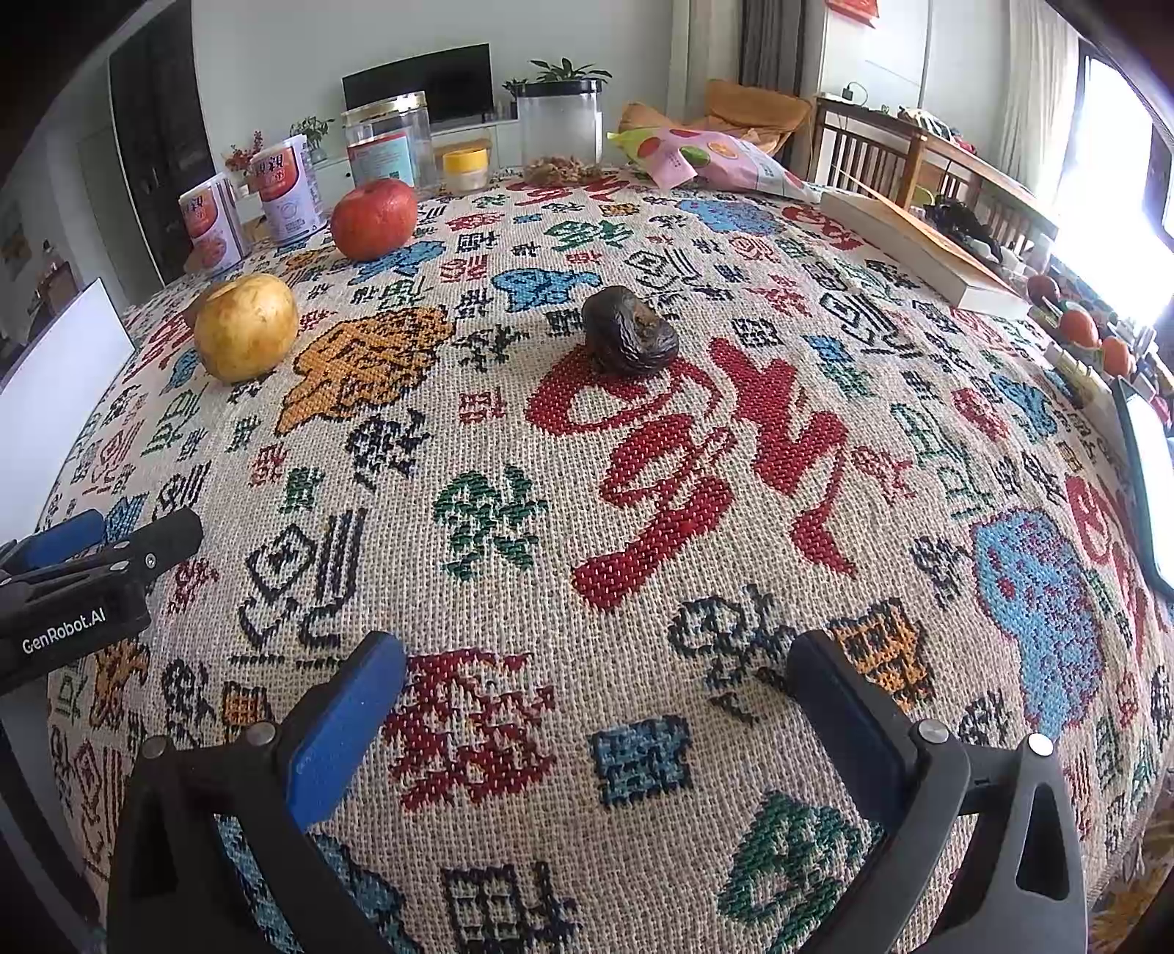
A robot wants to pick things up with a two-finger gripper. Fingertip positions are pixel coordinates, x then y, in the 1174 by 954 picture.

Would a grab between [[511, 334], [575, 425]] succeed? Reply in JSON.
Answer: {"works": false, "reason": "misses"}

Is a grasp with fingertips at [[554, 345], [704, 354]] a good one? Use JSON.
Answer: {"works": true}

